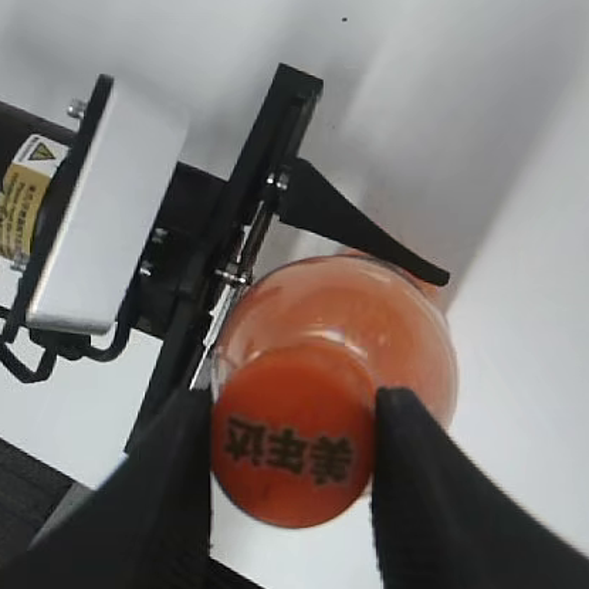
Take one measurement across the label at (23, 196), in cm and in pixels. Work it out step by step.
True span ~ 4.7 cm
Opposite edges: (2, 256), (45, 138)
Span in the image = sqrt((45 - 2)**2 + (256 - 138)**2) = 126 px
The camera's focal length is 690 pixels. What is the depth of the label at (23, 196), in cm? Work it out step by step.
Depth = focal length * true span / span in the image = 690 * 4.7 / 126 = 25.7 cm
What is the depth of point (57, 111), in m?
0.38
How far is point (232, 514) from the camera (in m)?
0.37
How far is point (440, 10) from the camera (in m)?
0.33
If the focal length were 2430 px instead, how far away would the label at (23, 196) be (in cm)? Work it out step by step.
Depth = focal length * true span / span in the image = 2430 * 4.7 / 126 = 90.6 cm
